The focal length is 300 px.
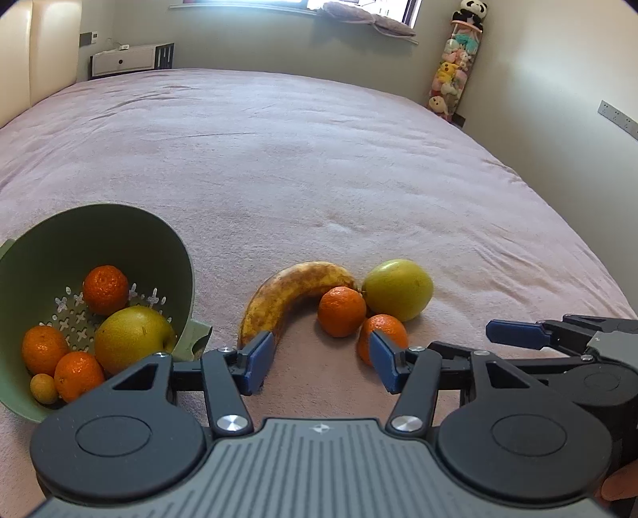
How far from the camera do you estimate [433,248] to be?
1.251 feet

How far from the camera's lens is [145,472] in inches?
1.47

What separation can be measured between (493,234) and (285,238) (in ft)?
1.176

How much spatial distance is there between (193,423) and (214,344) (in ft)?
0.604

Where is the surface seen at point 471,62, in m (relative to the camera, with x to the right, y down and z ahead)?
(1.153, -1.565, 1.661)

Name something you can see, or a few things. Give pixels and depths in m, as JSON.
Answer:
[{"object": "green colander bowl", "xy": [167, 247], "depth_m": 0.213}, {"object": "plush-toy holder", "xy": [454, 75], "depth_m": 1.745}, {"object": "white nightstand", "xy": [123, 59], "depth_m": 1.124}, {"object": "yellow-green apple", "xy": [131, 338], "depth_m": 0.163}, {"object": "spotted banana", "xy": [287, 290], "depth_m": 0.246}, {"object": "green apple", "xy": [399, 289], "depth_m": 0.257}]

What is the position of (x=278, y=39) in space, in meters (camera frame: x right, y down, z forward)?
(-0.291, -1.553, 1.581)

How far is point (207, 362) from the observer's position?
0.097m

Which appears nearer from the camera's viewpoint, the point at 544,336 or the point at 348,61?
the point at 544,336

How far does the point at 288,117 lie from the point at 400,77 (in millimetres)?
1801

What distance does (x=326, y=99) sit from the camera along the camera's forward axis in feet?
2.935

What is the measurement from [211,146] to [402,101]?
113.2 centimetres

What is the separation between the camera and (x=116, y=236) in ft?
0.716

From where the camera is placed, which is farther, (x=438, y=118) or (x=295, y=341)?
(x=438, y=118)

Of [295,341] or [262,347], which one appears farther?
[295,341]

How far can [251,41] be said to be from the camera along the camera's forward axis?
1.554 metres

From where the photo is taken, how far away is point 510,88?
1446mm

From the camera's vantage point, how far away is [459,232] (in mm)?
427
